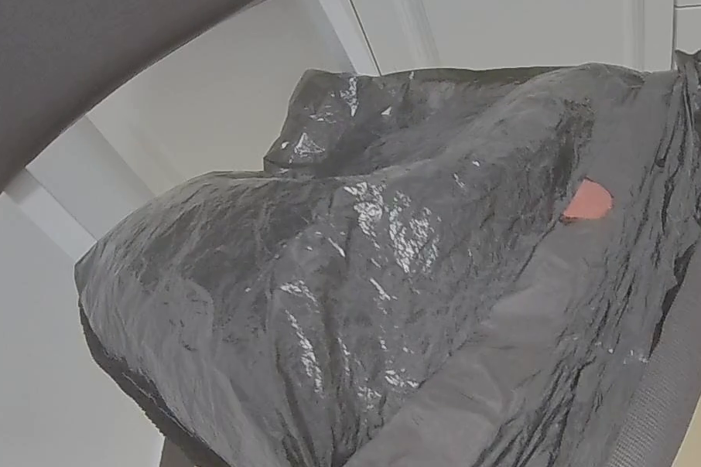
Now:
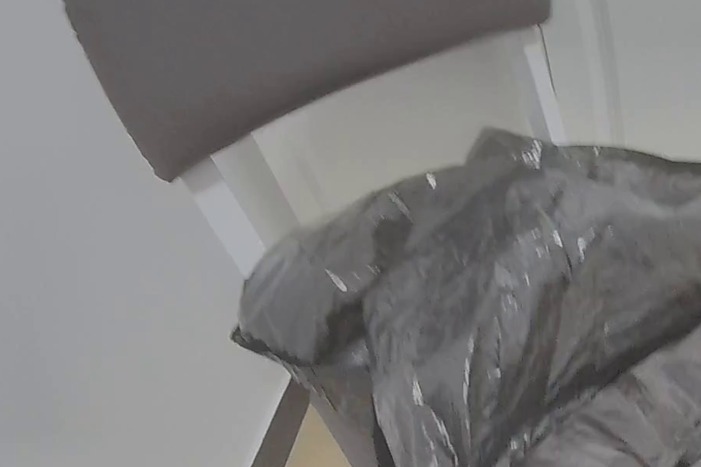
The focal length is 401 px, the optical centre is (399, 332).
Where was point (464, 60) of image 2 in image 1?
[269, 13]
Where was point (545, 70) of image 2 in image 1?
[346, 10]
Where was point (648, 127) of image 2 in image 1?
[463, 46]
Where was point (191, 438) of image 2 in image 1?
[101, 420]
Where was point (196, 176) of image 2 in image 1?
[17, 188]
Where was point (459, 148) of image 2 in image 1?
[286, 95]
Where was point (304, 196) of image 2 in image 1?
[152, 168]
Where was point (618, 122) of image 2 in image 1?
[432, 46]
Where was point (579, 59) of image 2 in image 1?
out of view
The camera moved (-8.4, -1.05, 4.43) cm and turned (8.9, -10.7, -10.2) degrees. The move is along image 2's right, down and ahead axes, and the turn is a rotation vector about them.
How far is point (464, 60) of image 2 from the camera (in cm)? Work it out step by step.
Match in image 1: (269, 13)
Lens distortion: too large to triangulate
Depth: about 39.1 cm
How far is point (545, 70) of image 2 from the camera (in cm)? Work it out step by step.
Match in image 1: (346, 10)
Lens distortion: too large to triangulate
Depth: about 35.1 cm
